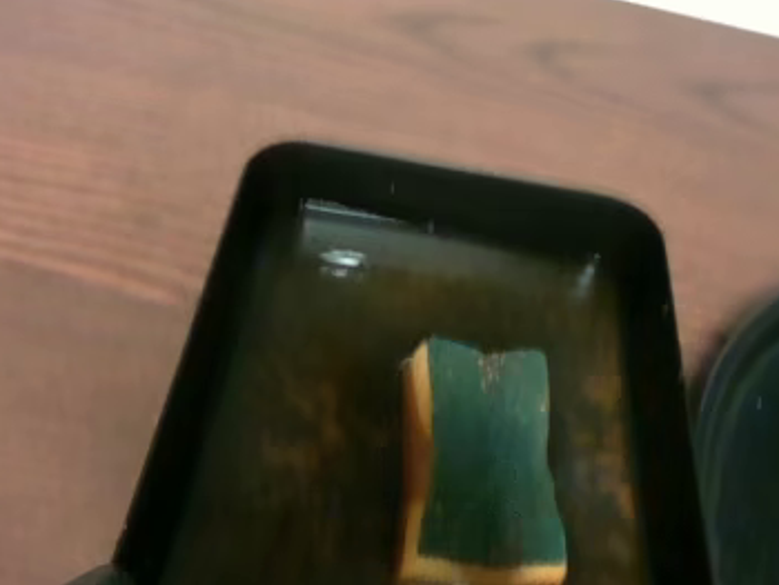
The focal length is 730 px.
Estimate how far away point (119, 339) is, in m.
0.289
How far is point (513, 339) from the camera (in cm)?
32.2
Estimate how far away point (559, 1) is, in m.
0.511
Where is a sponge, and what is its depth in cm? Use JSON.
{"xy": [484, 534], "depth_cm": 23.8}
